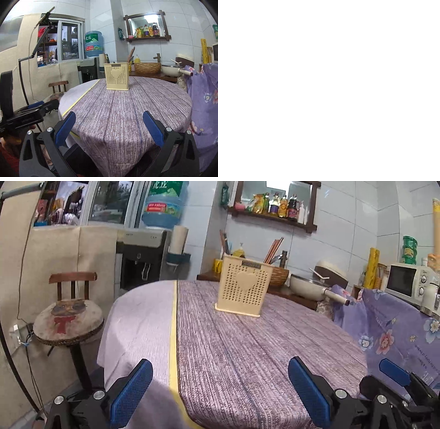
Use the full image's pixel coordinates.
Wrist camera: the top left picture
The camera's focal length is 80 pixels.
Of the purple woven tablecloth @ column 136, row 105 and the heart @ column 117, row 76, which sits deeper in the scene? the heart
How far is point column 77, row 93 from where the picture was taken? 478 mm
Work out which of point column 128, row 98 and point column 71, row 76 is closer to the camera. point column 128, row 98
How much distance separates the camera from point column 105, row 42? 1149 mm
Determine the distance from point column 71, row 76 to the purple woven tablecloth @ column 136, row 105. 1076 mm
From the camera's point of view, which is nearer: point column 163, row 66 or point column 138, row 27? point column 163, row 66
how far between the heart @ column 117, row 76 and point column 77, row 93 254 mm
